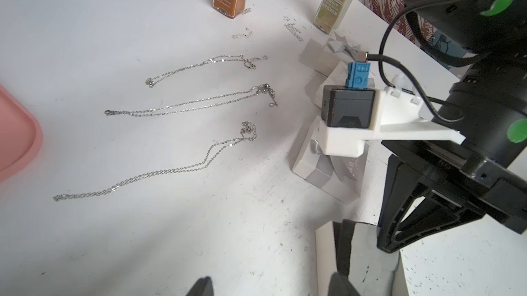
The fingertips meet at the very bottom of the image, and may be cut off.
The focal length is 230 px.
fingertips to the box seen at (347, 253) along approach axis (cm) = 7.8
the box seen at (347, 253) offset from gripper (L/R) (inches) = right: 2.6
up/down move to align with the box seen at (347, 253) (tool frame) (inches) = down: 2.8
